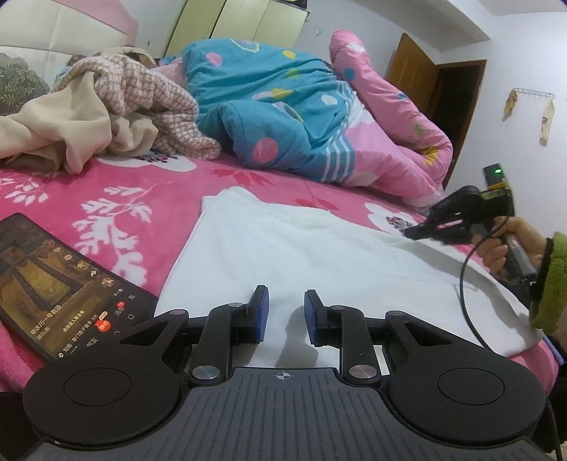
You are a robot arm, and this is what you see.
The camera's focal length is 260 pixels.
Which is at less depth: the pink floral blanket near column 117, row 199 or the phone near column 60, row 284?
phone
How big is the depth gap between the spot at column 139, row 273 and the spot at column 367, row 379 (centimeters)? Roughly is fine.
9
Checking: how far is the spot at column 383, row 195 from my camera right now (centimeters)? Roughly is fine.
79
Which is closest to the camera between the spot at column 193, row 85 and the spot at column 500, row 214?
spot at column 500, row 214
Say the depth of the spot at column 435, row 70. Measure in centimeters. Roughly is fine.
222
